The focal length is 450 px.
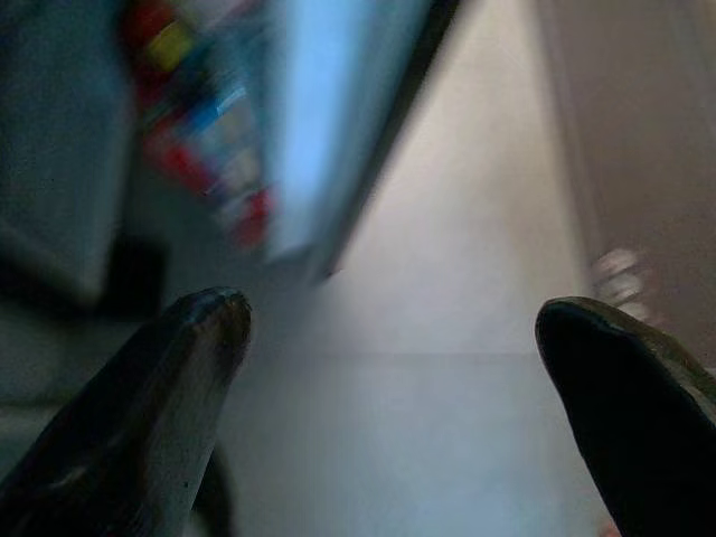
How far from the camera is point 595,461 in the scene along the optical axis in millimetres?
81

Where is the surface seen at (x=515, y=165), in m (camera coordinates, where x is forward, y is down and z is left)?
(0.886, -0.203, -0.312)

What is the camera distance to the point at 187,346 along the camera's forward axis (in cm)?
7.2

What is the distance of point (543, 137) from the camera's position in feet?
3.025

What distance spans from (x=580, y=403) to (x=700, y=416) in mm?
27

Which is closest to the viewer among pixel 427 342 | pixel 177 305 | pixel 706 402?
pixel 706 402

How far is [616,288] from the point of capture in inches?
32.55

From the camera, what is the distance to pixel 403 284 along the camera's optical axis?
81.1cm

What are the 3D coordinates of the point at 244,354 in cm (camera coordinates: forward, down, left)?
(11.0, 2.1, 2.7)

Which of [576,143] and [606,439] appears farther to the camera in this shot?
[576,143]

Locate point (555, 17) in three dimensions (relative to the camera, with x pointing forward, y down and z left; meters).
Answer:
(1.032, -0.580, -0.459)

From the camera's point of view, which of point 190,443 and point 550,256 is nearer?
point 190,443

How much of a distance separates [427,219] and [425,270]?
0.306ft

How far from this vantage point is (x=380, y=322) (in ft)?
2.647

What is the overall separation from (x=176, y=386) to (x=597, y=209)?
0.976 metres

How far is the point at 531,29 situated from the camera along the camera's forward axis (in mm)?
1004

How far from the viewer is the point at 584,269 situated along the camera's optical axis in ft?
2.807

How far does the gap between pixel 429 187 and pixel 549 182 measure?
25.8cm

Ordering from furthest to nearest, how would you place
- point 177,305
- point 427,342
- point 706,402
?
point 427,342 → point 177,305 → point 706,402

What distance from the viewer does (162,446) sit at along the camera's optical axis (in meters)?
0.064

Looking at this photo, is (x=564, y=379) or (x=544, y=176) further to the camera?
(x=544, y=176)

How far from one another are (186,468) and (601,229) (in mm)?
956

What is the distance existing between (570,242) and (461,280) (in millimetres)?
238
